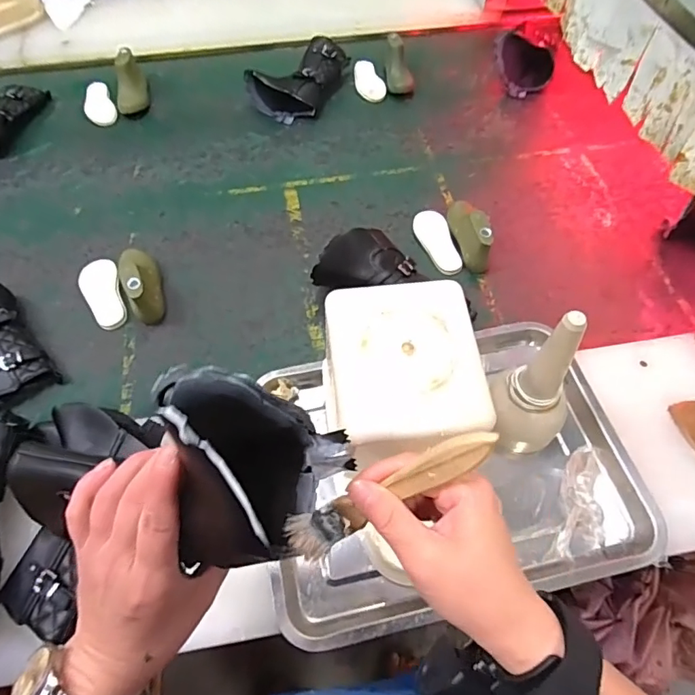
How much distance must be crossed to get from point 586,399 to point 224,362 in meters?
0.453

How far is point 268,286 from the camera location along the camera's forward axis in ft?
2.429

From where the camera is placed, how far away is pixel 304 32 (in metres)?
1.092

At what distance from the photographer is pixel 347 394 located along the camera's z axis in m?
0.410

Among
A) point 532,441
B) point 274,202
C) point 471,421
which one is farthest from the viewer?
point 274,202

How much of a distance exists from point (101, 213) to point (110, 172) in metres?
0.110

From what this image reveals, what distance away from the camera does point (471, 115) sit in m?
0.957

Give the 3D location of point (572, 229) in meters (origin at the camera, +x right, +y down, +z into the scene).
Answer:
(0.363, -0.190, 0.796)

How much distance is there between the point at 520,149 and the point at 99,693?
95.8cm

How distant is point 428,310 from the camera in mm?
442

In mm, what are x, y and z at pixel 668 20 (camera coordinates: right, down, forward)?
(403, -411, 620)

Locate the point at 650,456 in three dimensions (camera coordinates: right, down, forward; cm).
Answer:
(33.5, 12.1, 54.7)

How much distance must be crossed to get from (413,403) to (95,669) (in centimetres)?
26.5

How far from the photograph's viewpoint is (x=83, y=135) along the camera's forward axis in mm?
929

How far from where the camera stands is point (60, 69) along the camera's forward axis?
3.361ft

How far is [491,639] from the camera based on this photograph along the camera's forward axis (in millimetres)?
241

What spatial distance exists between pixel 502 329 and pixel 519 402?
0.144 metres

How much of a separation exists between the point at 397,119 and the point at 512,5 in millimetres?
413

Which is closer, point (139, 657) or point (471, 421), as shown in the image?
point (139, 657)

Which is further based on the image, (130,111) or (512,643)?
(130,111)

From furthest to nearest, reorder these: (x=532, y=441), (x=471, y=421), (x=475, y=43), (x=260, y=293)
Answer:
(x=475, y=43), (x=260, y=293), (x=532, y=441), (x=471, y=421)

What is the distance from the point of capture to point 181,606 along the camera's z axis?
273mm

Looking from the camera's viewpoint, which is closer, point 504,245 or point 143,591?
point 143,591
